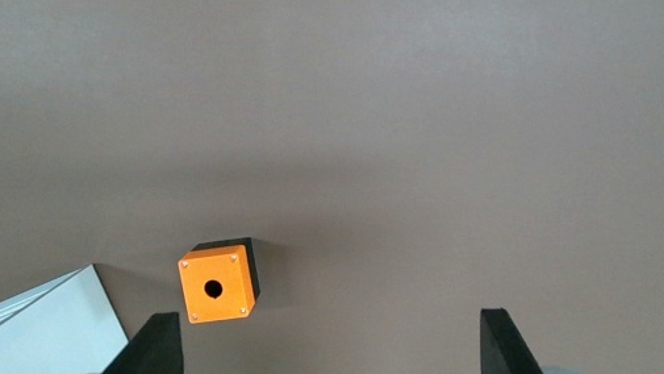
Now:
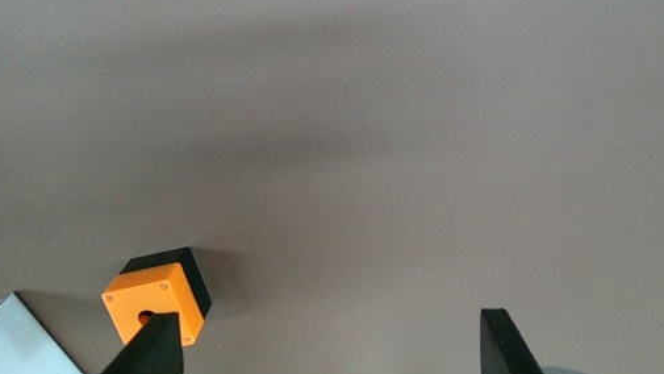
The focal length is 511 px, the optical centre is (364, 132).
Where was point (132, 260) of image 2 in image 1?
[199, 244]
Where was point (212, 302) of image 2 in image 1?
[261, 290]
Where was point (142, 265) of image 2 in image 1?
[210, 246]
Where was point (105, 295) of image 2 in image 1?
[181, 263]
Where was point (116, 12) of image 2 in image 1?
[230, 38]
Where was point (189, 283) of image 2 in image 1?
[249, 265]
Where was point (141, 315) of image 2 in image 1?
[208, 284]
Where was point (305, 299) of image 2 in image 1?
[341, 297]
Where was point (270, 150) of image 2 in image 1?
[331, 159]
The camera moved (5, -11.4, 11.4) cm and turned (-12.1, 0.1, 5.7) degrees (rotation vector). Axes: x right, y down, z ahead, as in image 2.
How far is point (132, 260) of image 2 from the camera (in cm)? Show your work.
Same point in image 1: (199, 244)
Lens distortion: small
Without the rotation = (199, 244) rotated by (12.1, -0.1, -5.7) degrees = (209, 150)
Disparity in y = 150 − 260 = -110 px
Pixels from centre = 150 − 132 = 18 px
Depth = (focal length × move down − pixels from centre × move ahead) ÷ disparity = (511 × (-11.4) − 18 × 11.4) ÷ (-110) = (-5825.4 − 205.2) ÷ (-110) = -6030.6 ÷ (-110) = 54.8 cm
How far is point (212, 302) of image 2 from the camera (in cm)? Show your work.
Same point in image 1: (261, 290)
Lens distortion: small
Without the rotation = (261, 290) rotated by (12.1, -0.1, -5.7) degrees = (275, 187)
Disparity in y = 187 − 302 = -115 px
Pixels from centre = 187 − 132 = 55 px
Depth = (focal length × move down − pixels from centre × move ahead) ÷ disparity = (511 × (-11.4) − 55 × 11.4) ÷ (-115) = (-5825.4 − 627) ÷ (-115) = -6452.4 ÷ (-115) = 56.1 cm
